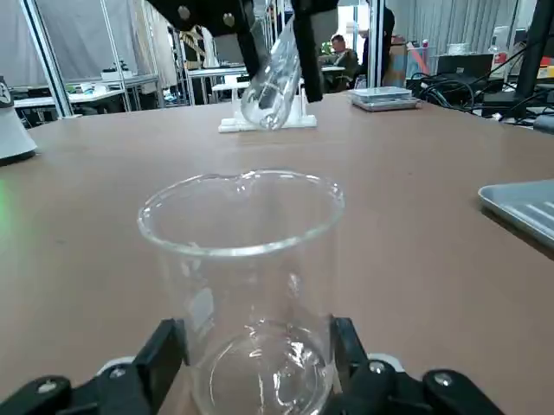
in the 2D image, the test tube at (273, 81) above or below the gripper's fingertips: above
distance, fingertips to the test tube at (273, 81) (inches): 8.1
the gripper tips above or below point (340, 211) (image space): below
